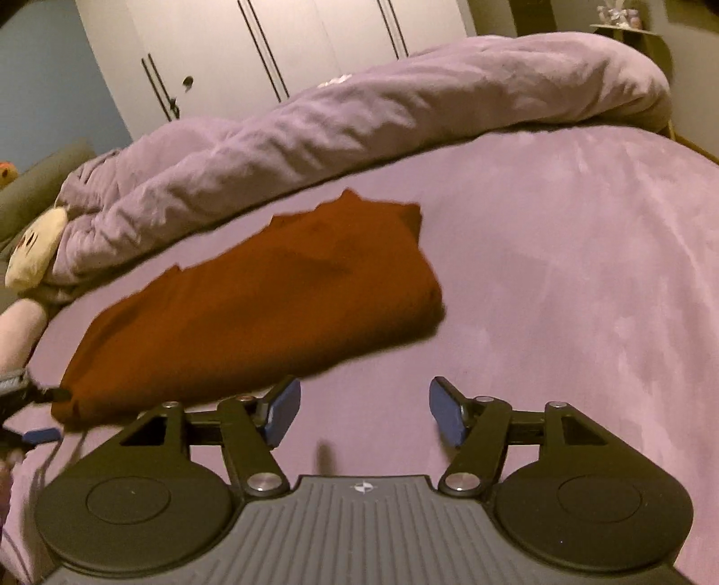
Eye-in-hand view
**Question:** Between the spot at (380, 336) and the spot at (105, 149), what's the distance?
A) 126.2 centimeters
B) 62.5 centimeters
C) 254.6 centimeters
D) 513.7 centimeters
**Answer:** C) 254.6 centimeters

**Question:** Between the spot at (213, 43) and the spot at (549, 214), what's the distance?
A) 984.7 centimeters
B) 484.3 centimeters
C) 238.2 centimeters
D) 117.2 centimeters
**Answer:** C) 238.2 centimeters

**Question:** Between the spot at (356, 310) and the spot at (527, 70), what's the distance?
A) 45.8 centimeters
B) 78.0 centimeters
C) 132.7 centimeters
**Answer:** A) 45.8 centimeters

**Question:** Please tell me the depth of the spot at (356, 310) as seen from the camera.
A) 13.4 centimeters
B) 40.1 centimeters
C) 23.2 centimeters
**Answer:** C) 23.2 centimeters

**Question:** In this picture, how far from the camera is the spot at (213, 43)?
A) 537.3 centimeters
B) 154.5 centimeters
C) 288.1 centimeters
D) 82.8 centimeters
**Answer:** B) 154.5 centimeters

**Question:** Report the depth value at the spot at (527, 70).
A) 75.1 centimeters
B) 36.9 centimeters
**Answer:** B) 36.9 centimeters

